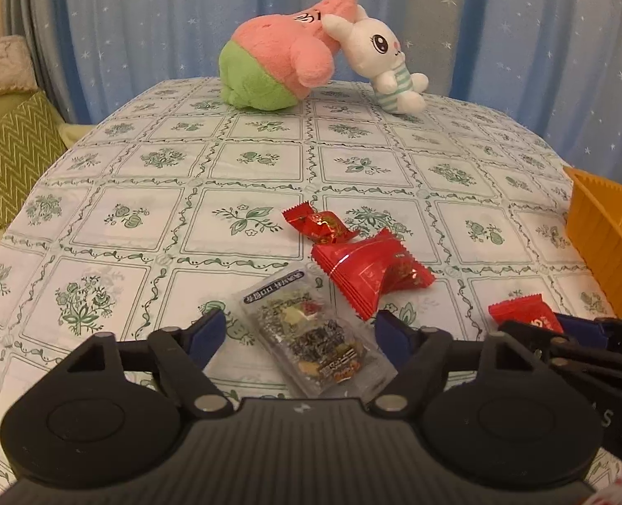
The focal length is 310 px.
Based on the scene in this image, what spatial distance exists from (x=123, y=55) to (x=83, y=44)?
0.217 meters

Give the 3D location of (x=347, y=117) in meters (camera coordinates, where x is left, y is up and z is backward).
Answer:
(-0.049, 0.178, -0.382)

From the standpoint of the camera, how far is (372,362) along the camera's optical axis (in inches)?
5.34

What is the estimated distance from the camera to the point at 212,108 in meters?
0.381

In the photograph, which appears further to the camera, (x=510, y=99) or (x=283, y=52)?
(x=510, y=99)

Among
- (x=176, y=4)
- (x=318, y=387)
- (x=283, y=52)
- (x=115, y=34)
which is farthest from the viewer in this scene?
(x=115, y=34)

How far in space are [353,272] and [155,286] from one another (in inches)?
4.66

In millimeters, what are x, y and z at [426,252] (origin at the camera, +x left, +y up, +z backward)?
(-84, -1, -215)

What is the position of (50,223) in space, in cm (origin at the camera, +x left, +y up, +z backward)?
(22.6, 2.3, -19.7)

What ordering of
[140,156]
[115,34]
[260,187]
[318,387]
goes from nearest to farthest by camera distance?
1. [318,387]
2. [260,187]
3. [140,156]
4. [115,34]

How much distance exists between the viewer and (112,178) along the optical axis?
0.245m

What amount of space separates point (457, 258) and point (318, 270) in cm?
11.3

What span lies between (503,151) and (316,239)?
1.176 feet

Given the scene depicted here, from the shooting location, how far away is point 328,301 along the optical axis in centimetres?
15.7

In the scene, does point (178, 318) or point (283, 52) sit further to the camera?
point (283, 52)

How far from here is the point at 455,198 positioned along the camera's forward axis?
0.266 m

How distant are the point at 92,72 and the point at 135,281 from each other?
1.071 metres

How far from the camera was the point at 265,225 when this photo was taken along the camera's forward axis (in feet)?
0.722

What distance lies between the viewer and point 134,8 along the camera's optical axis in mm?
566

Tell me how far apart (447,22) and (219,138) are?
1.739 feet

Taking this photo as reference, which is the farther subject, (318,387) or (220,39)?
(220,39)

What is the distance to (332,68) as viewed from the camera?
1.002 ft

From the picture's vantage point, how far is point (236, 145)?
0.980 feet
